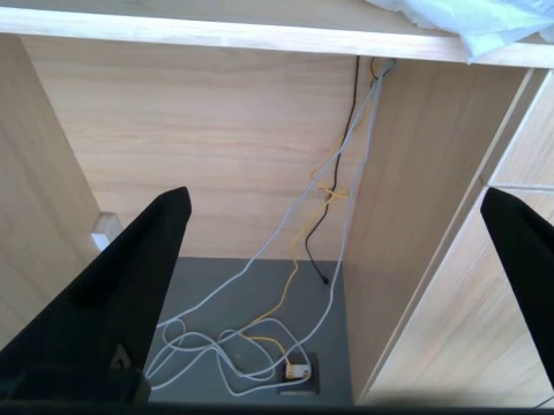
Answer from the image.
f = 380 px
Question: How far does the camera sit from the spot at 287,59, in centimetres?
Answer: 84.6cm

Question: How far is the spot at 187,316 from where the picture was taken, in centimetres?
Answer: 122.7cm

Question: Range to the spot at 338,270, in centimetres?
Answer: 128.9cm

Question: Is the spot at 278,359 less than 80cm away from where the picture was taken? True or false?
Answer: False

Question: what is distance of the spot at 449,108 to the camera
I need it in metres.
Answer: 0.510m

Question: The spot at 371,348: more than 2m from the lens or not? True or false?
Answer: False

